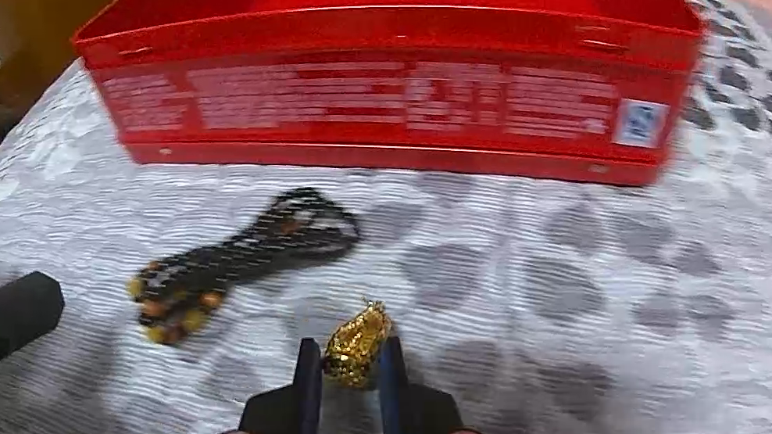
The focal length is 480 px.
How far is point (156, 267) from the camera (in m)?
0.141
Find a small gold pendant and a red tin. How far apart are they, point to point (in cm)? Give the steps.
Small gold pendant: at (359, 343), depth ≈ 12.7 cm
Red tin: at (388, 109), depth ≈ 16.3 cm
Gap in the image plane ≈ 7.4 cm
Depth gap = 16.3 − 12.7 = 3.6 cm
Straight-line distance = √(gap in the image plane² + depth gap²) = √(7.4² + 3.6²) = 8.2 cm
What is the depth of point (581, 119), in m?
0.148
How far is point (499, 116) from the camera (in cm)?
15.6
